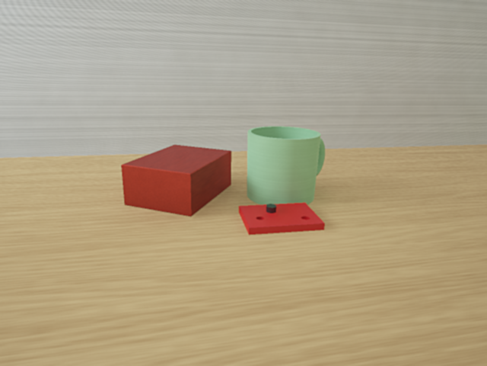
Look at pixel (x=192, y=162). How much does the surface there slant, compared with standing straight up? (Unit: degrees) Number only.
90

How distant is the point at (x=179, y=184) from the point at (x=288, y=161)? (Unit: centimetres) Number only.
12.7

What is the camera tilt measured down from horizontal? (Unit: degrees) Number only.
18

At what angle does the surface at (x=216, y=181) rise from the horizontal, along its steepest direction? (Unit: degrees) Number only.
90

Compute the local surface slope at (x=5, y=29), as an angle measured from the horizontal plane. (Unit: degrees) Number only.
90

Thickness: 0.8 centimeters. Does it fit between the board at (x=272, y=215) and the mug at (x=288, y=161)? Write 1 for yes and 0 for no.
0

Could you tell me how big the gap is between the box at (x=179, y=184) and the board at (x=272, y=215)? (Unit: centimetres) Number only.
4.4

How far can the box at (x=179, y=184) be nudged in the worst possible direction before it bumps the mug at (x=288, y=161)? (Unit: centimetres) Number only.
3.0

